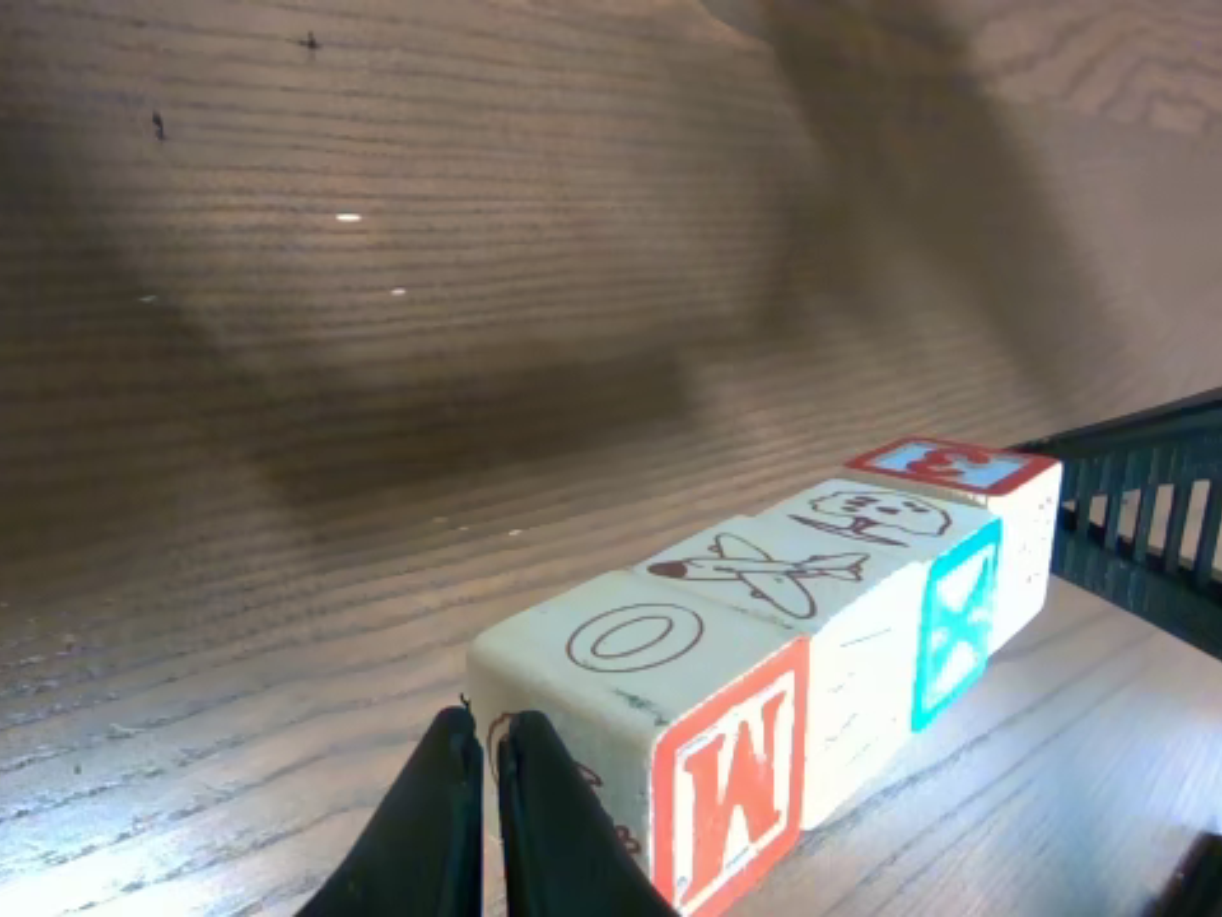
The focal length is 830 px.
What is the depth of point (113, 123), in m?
0.143
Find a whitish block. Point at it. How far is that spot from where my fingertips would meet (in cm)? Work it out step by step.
Where the fingertips would meet: at (487, 752), depth ≈ 9.5 cm
Whitish block: at (668, 678), depth ≈ 9.5 cm
Ahead = object depth − fingertip depth = 9.5 − 9.5 = 0.0 cm
Right of the fingertips ≈ 2.1 cm
Down from the fingertips ≈ -0.9 cm
Distance = √(ahead² + right² + down²) = √(0.0² + 2.1² + (-0.9)²) = 2.3 cm
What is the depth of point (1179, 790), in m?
0.429
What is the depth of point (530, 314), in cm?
19.5
